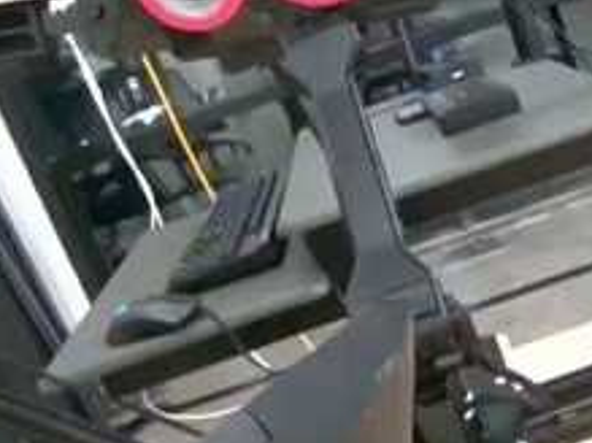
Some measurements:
1. Looking from the camera, how much further away is point 144,357 than point 590,438 in cm? A rough figure will do.
39
2. Looking from the camera, how much further away is point 150,149 than point 541,311 in cm? A rough figure will do.
94
3. Looking from the camera, how much further away is point 496,120 than point 498,357 in cm? A rough figure will do.
42
4. I'd like the distance from the camera to point 106,166. (in cm) A rough figure will do.
369
5. Point 150,149 to point 496,120, how far in cm? A rough figure will do.
267
6. How far does point 106,166 sit from point 144,357 in cm? A rough figure will do.
273
